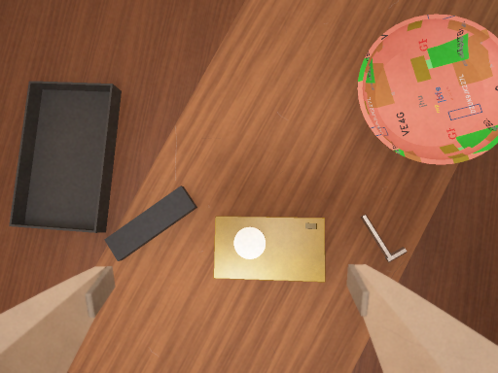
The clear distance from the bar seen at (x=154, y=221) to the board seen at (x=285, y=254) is 2 centimetres.
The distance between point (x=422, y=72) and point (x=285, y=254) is 21 centimetres.
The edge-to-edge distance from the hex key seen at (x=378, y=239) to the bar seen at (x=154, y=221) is 15 centimetres.
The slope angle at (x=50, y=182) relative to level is 0°.
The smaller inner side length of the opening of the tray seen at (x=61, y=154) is 8 centimetres.
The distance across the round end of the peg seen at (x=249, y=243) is 3 centimetres.
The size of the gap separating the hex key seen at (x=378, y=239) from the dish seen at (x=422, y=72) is 6 centimetres.
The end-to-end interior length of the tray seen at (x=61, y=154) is 14 centimetres.
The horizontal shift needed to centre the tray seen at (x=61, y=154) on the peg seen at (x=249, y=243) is 20 centimetres.
